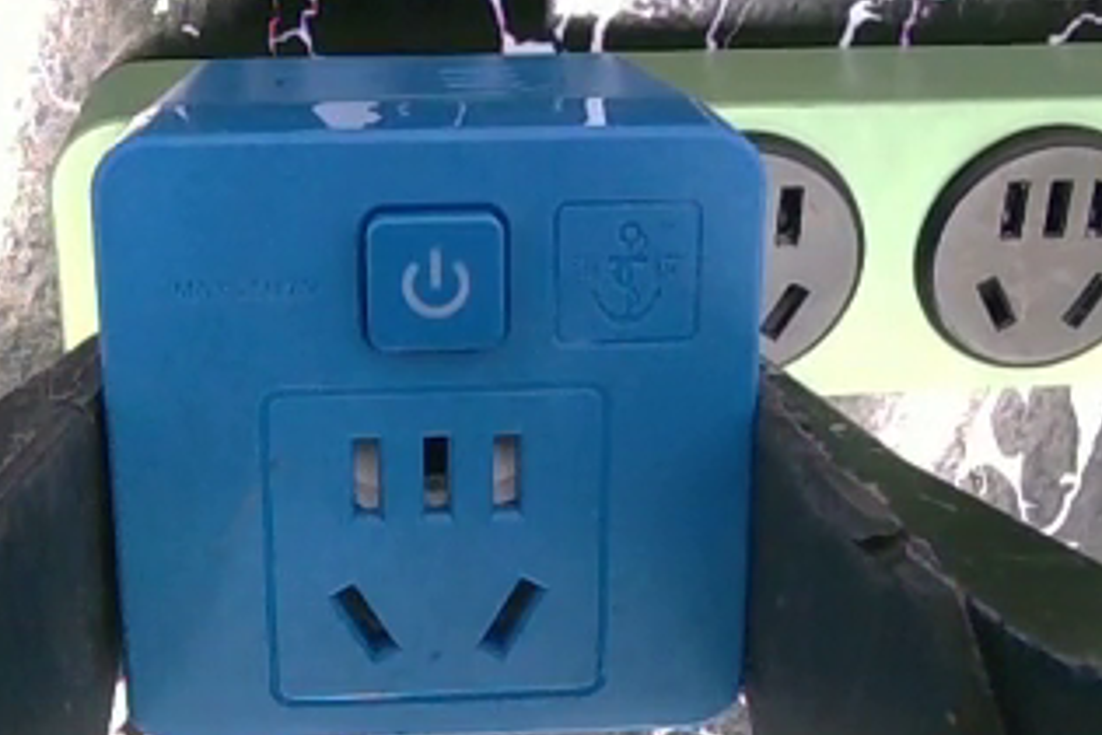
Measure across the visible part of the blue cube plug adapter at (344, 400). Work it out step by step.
Real span ≈ 5.9 cm
Opposite edges: (105, 404), (755, 395)
Apparent span = √((755 − 105)² + (404 − 395)²) = 650 px
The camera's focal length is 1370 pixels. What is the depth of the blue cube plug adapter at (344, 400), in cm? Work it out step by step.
Distance = focal length × real span ÷ apparent span = 1370 × 5.9 ÷ 650 = 12.4 cm
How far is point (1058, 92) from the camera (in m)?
0.190
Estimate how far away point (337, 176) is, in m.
0.120
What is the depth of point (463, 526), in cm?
12.6
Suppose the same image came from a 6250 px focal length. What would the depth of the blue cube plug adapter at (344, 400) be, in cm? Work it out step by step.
Distance = focal length × real span ÷ apparent span = 6250 × 5.9 ÷ 650 = 56.7 cm
